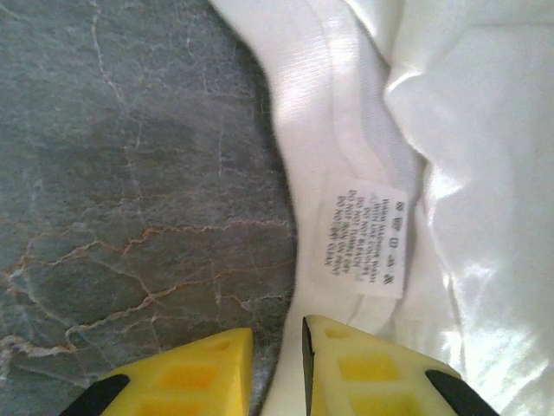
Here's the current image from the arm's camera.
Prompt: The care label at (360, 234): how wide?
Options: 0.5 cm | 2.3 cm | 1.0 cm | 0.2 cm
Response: 2.3 cm

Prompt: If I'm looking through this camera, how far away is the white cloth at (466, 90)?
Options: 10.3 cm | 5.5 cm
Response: 10.3 cm

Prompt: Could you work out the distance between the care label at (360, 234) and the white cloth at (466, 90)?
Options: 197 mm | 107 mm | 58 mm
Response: 58 mm

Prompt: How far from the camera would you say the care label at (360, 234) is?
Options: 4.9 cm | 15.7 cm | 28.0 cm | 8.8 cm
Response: 8.8 cm

